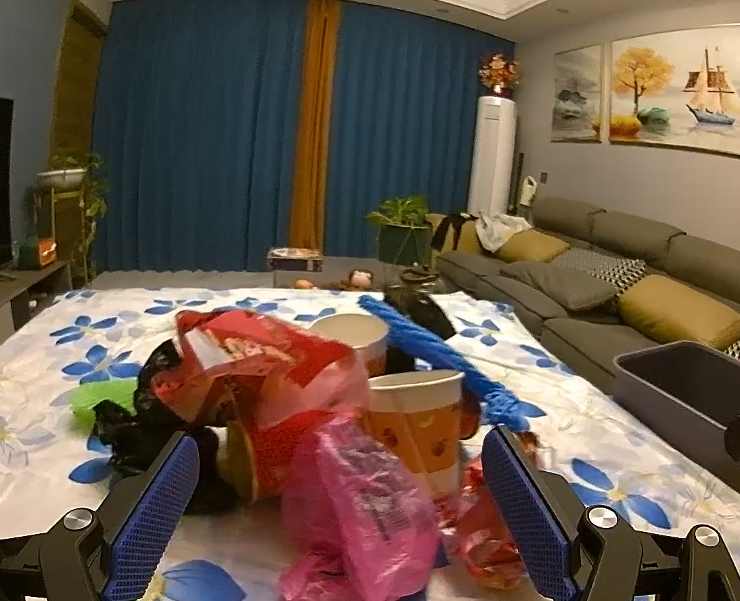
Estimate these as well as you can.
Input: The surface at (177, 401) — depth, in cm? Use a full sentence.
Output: The distance from the camera to the surface at (177, 401) is 25 centimeters.
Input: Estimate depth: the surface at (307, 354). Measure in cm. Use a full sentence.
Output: Along the camera's viewing axis, the surface at (307, 354) is 22 centimeters out.
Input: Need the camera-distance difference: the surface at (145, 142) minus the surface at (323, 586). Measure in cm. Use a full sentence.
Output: Compared with the surface at (323, 586), the surface at (145, 142) is farther from the lens by 264 centimeters.
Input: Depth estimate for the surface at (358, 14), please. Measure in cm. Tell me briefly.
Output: The depth of the surface at (358, 14) is 296 centimeters.
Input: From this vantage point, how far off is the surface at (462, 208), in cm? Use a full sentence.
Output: The distance from the camera to the surface at (462, 208) is 367 centimeters.
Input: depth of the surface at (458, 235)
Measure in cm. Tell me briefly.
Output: The surface at (458, 235) sits 297 centimeters from the camera.
